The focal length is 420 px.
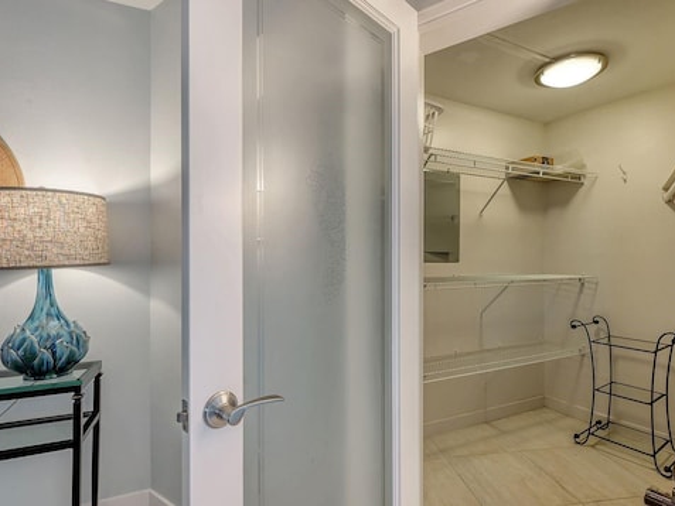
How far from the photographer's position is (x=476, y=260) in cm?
291

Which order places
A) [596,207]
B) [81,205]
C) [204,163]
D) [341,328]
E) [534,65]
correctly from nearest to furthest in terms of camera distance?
[204,163], [341,328], [81,205], [534,65], [596,207]

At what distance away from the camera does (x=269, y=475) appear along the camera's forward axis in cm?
97

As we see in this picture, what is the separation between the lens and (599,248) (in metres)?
2.90

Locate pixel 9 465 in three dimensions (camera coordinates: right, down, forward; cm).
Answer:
(-131, 85, 173)

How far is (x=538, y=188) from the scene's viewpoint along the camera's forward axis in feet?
10.5

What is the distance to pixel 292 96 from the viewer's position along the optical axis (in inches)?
40.8

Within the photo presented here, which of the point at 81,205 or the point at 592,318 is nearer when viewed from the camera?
the point at 81,205

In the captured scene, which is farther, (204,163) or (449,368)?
(449,368)

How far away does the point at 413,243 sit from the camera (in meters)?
1.26

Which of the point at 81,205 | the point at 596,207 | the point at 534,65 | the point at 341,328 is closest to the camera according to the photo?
the point at 341,328

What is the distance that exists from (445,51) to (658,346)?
7.17 feet

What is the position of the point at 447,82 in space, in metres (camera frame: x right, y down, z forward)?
(0.68, -1.04, 2.55)

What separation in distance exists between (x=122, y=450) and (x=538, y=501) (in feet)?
6.43

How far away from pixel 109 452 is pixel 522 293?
2.74 metres

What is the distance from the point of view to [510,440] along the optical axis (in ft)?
8.69

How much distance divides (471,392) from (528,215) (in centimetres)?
138

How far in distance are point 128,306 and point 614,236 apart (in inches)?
118

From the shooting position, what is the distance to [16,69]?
1752mm

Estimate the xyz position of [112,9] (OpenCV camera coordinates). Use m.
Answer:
(-1.02, -1.12, 1.96)

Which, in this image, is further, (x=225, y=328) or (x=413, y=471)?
(x=413, y=471)

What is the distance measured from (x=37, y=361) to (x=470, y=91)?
8.65 feet

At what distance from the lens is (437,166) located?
8.50 ft
